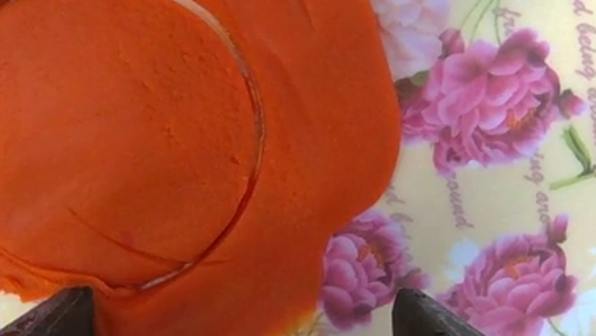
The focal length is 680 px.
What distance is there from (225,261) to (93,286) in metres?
0.03

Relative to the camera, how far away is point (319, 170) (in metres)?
0.15

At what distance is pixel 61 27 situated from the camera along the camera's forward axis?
133mm

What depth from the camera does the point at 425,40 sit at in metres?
0.15

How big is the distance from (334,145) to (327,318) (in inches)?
1.61

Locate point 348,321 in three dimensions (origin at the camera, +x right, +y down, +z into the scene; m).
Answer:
(0.012, 0.036, 0.157)

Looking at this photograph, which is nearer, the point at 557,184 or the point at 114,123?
the point at 114,123

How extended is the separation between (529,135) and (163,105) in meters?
0.08

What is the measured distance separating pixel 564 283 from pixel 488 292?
19 millimetres

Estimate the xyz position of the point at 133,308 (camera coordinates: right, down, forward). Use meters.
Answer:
(-0.036, 0.030, 0.144)

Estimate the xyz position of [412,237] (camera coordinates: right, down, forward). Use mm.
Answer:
(26, 16, 156)

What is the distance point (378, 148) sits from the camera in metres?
0.15

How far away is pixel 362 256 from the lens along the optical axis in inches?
6.08

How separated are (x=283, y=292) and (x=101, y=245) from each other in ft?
0.14

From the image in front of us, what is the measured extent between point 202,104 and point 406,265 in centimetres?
6.0

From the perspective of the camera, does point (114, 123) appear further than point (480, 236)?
No

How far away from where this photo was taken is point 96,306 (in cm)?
14.1

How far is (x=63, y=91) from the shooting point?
13.5 centimetres

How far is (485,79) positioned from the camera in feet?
0.50

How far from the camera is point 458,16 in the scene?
0.15 metres
